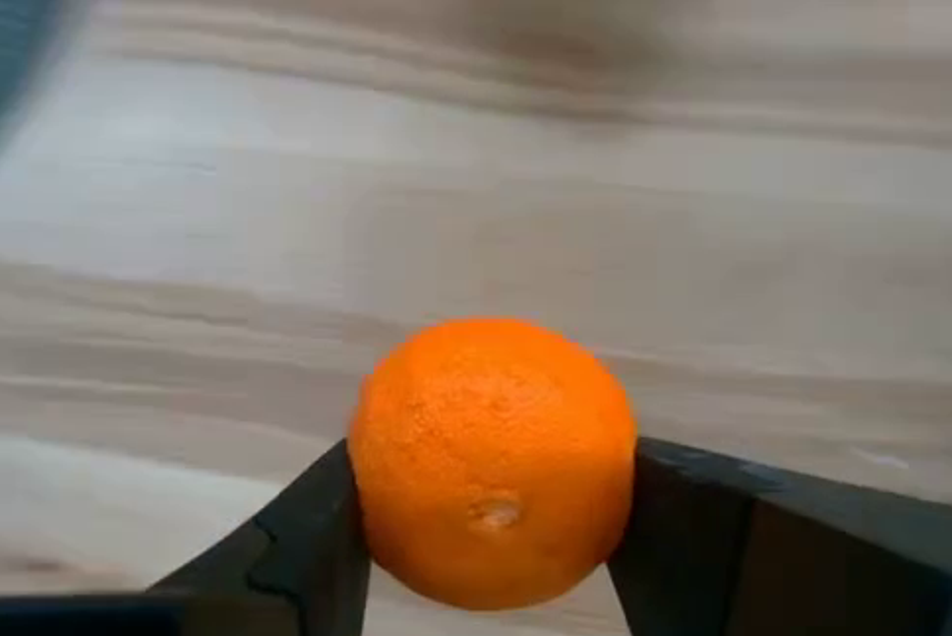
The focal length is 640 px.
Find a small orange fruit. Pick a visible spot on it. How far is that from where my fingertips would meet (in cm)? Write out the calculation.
Where the fingertips would meet: at (480, 460), depth ≈ 10.9 cm
Small orange fruit: at (494, 428), depth ≈ 8.3 cm
Forward = object depth − fingertip depth = 8.3 − 10.9 = -2.6 cm
Right of the fingertips ≈ -0.1 cm
Down from the fingertips ≈ -0.9 cm
Distance = √(forward² + right² + down²) = √((-2.6)² + (-0.1)² + (-0.9)²) = 2.8 cm
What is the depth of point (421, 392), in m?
0.086
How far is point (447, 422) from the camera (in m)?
0.083
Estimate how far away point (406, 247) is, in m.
0.150
